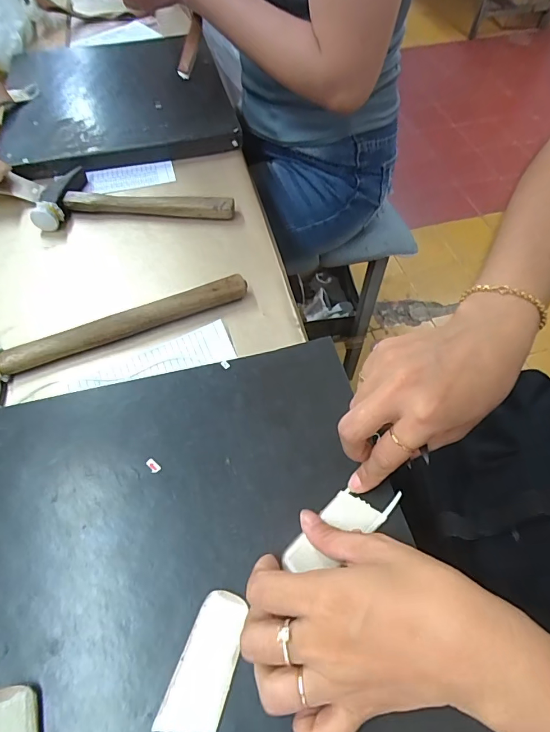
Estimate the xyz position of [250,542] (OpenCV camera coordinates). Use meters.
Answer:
(-0.016, 0.117, 0.278)

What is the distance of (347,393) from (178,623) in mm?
191

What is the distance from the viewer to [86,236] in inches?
18.76

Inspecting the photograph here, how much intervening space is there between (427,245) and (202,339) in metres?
1.283

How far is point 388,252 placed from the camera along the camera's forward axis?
0.766 m

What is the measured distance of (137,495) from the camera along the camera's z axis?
0.293 metres

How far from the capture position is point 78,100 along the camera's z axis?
0.559 meters

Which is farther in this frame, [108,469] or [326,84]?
[326,84]

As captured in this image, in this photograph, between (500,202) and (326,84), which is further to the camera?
(500,202)

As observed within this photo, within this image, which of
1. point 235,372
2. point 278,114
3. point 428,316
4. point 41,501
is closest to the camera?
point 41,501

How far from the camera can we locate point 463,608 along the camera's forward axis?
20.1cm

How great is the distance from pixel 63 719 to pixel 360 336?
0.899 metres

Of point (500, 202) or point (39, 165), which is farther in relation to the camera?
point (500, 202)

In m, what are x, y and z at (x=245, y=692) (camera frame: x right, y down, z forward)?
(-0.017, 0.184, 0.236)

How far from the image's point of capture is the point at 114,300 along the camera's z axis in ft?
1.497

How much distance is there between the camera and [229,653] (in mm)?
245

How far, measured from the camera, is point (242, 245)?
0.463m

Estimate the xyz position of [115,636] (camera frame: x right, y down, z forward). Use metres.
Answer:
(-0.095, 0.162, 0.251)

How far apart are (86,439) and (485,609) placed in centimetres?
27.5

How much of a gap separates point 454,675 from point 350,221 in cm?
61.8

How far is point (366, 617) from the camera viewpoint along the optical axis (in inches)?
7.89

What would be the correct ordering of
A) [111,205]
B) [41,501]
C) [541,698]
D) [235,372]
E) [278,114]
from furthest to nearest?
[278,114] → [111,205] → [235,372] → [41,501] → [541,698]

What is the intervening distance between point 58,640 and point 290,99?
659 millimetres
